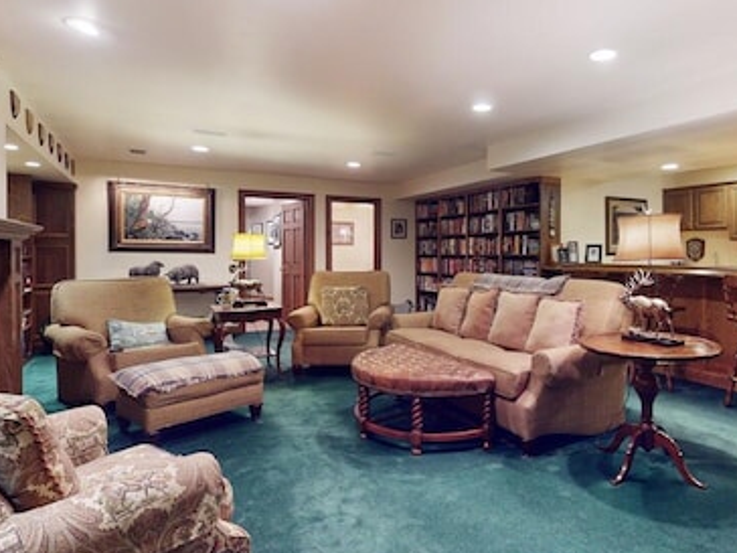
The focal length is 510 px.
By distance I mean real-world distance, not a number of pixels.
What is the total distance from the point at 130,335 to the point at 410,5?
3.19 m

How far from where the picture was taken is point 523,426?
274 cm

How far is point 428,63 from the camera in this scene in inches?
117

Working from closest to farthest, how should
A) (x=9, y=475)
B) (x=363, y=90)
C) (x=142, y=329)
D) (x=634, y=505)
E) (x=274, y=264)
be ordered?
1. (x=9, y=475)
2. (x=634, y=505)
3. (x=363, y=90)
4. (x=142, y=329)
5. (x=274, y=264)

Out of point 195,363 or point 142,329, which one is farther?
point 142,329

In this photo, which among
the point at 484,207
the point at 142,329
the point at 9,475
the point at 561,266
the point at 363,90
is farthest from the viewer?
the point at 484,207

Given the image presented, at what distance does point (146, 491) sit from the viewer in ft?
4.71

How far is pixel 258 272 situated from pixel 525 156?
20.0 ft

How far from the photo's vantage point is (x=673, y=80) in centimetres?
291

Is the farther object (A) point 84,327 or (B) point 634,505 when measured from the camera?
(A) point 84,327

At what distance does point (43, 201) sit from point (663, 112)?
6632 mm

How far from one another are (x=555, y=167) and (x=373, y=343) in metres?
2.54

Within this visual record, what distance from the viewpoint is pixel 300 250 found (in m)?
7.88

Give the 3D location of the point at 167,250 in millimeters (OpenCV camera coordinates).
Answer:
(-2413, -356, 7041)

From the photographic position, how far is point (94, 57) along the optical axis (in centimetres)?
324

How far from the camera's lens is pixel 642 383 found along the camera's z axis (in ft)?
7.82

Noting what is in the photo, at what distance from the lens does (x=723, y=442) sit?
2659 mm

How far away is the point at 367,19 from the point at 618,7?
1.19 meters

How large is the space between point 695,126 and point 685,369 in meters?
2.18

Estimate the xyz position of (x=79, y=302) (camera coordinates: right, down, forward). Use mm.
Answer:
(-2113, 182, 4438)

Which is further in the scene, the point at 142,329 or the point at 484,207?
the point at 484,207

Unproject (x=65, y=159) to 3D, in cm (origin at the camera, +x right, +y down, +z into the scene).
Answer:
(-304, -125, 603)

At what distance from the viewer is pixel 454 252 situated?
7.22 m
